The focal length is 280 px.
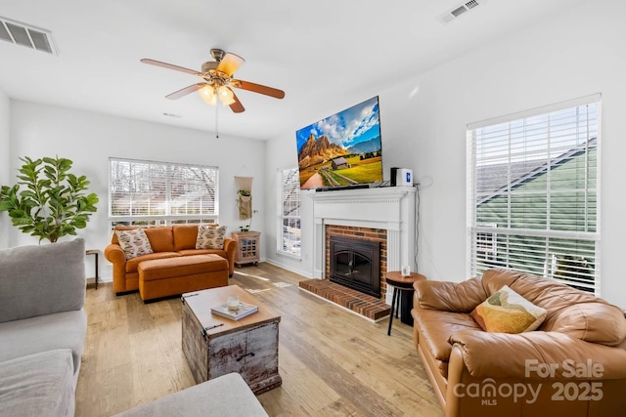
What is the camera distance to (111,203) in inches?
183

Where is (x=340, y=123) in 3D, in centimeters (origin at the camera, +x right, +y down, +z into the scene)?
(35, -106, 348)

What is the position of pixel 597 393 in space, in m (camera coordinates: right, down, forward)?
(1.31, 0.85, 1.28)

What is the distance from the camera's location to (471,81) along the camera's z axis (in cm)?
272

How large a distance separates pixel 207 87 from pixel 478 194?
9.06 feet

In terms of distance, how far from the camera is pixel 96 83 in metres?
3.41

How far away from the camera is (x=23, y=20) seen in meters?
2.24

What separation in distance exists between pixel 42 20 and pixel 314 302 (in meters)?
3.77

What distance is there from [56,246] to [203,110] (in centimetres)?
290

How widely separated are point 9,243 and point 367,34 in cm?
540

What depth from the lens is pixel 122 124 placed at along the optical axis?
470cm

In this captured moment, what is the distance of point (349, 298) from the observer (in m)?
3.48

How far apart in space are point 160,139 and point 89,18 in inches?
118

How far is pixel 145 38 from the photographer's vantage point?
249 centimetres

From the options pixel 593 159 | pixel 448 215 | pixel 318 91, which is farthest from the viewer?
pixel 318 91

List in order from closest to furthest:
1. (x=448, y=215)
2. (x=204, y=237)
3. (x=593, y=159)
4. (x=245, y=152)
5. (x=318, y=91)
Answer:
(x=593, y=159)
(x=448, y=215)
(x=318, y=91)
(x=204, y=237)
(x=245, y=152)

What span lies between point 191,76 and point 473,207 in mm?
3378

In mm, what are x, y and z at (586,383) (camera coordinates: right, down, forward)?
(1239, 793, 1264)

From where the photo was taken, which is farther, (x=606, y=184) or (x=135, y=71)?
(x=135, y=71)

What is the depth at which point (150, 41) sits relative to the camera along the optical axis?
2531 millimetres

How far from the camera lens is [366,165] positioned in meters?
3.34

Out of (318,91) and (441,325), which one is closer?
(441,325)

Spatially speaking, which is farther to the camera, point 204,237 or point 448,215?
point 204,237
